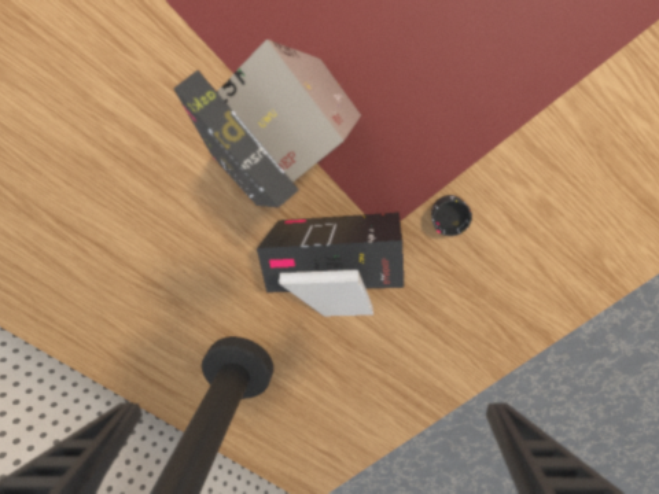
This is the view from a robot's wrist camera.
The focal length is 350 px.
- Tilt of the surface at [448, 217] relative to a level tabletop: 0 deg
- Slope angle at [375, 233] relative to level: 90 deg
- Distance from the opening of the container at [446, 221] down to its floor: 0.6 inches
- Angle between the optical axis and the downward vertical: 26 deg
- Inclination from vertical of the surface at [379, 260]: 90 deg
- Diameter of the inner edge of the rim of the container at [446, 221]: 1.3 inches
